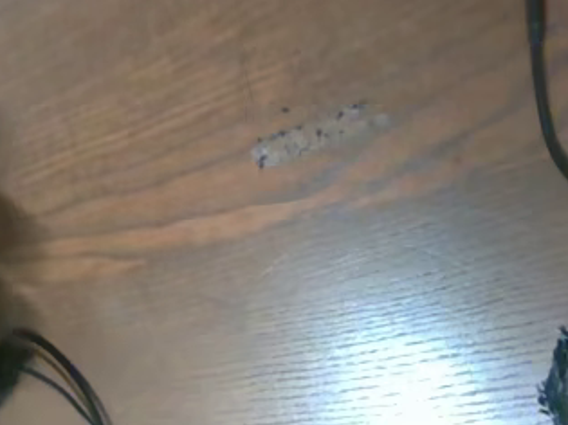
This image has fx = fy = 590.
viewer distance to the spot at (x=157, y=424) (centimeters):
41.4
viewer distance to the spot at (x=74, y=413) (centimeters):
44.4
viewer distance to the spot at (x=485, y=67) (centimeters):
29.2
